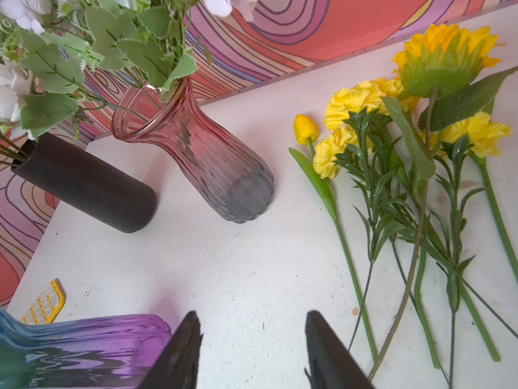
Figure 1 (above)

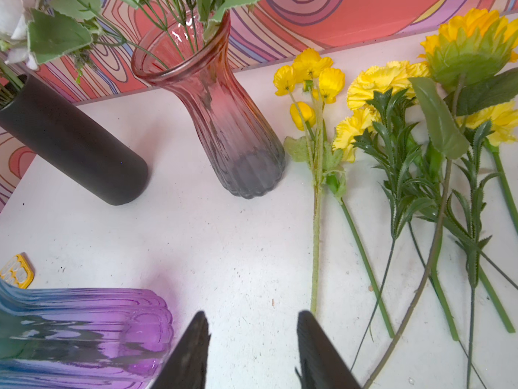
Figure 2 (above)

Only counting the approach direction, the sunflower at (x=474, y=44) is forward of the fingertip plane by 217 millimetres.
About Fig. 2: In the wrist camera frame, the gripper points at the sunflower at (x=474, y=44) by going up.
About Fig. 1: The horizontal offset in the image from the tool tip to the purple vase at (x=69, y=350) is 187 millimetres left.
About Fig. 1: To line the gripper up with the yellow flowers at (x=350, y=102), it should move 114 millimetres right and 34 millimetres up.
